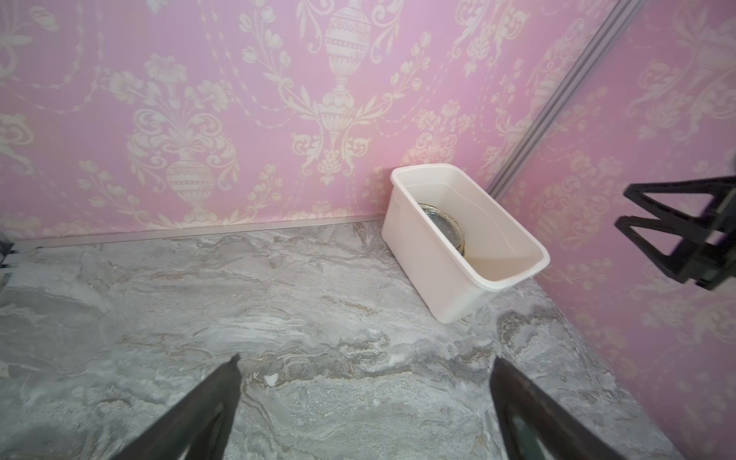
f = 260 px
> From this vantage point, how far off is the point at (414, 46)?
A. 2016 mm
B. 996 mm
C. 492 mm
C. 492 mm
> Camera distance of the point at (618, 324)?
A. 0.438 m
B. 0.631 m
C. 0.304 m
B. 0.631 m
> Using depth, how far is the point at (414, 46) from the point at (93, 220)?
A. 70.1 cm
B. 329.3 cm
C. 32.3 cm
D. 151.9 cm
A. 70.1 cm
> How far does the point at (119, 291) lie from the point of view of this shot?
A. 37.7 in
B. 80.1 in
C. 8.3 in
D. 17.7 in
D. 17.7 in
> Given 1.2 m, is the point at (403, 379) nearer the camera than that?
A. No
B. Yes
B. Yes
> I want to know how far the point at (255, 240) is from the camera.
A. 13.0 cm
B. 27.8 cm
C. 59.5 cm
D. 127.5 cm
C. 59.5 cm
